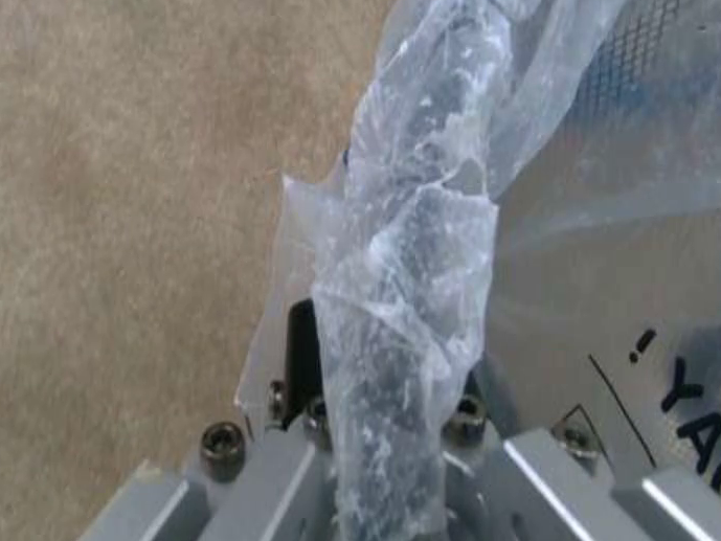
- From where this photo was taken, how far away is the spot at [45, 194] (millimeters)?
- approx. 401 mm
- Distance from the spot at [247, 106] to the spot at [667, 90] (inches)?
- approx. 14.9 in
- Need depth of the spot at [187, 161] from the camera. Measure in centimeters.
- approx. 44.3 cm
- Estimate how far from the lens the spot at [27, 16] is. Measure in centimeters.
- approx. 45.9 cm
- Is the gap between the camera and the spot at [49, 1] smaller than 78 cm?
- yes
